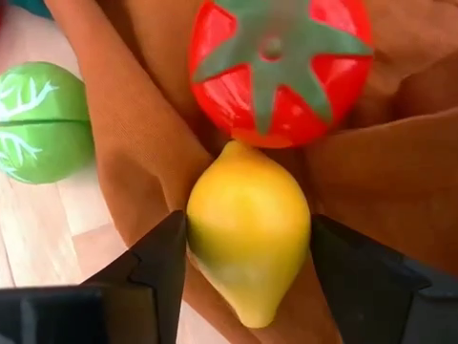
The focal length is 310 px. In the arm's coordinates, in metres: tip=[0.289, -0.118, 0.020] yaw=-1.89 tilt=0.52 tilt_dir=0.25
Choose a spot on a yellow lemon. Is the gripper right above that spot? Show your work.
Yellow lemon: pixel (248, 225)
Where the gripper would land: (248, 226)
Offset right in the picture ~ 0.003 m
Offset up in the picture ~ 0.002 m
Picture right, in the arm's axes = (cos(yaw), sin(yaw)) = (cos(-1.89), sin(-1.89)) = (-0.314, -0.949)
Picture up, in the arm's axes = (-sin(yaw), cos(yaw)) = (0.949, -0.314)
Move = offset right * picture right + offset up * picture up = 0.003 * (-0.314, -0.949) + 0.002 * (0.949, -0.314) = (0.001, -0.003) m
Goal = tip + move = (0.289, -0.118) + (0.001, -0.003) = (0.290, -0.121) m
Length of the move = sqrt(0.001**2 + (-0.003)**2) = 0.003 m
Lined up (within 0.02 m)? 0.003 < 0.02, so yes
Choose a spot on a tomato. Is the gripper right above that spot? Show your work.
Tomato: pixel (278, 66)
Where the gripper would land: (248, 226)
Offset right in the picture ~ 0.013 m
Offset up in the picture ~ 0.042 m
Picture right, in the arm's axes = (cos(yaw), sin(yaw)) = (cos(-1.89), sin(-1.89)) = (-0.314, -0.949)
Picture up, in the arm's axes = (-sin(yaw), cos(yaw)) = (0.949, -0.314)
Move = offset right * picture right + offset up * picture up = 0.013 * (-0.314, -0.949) + 0.042 * (0.949, -0.314) = (0.036, -0.026) m
Goal = tip + move = (0.289, -0.118) + (0.036, -0.026) = (0.325, -0.144) m
Length of the move = sqrt(0.036**2 + (-0.026)**2) = 0.044 m
Lined up (within 0.02 m)? 0.044 >= 0.02, so no
